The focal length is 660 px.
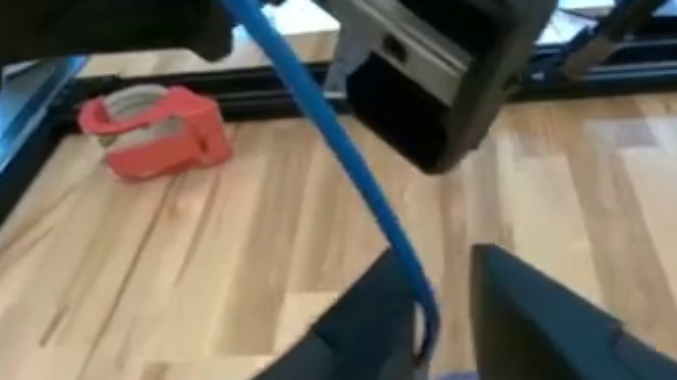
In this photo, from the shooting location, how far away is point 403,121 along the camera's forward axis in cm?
14.3

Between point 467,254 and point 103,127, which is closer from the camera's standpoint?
point 467,254

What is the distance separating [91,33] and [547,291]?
10.6 centimetres

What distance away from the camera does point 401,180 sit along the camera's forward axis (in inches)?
22.14

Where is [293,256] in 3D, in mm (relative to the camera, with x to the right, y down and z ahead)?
(-34, 51, 514)

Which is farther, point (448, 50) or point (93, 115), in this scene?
point (93, 115)

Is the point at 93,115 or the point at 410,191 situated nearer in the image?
the point at 410,191

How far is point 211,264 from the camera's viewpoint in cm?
52.3

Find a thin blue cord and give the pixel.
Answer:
(320, 103)

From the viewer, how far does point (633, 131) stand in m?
0.562

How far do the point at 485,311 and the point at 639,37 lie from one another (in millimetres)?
641

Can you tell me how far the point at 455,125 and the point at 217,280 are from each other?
406mm

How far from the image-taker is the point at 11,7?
121 millimetres

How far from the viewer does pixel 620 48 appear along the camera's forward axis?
0.628m

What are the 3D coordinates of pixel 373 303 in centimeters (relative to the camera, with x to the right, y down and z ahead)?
(0.4, 1.4, 8.2)

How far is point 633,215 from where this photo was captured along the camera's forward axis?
48.6 cm

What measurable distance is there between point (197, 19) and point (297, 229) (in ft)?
1.324

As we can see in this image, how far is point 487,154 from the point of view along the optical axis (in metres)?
0.570
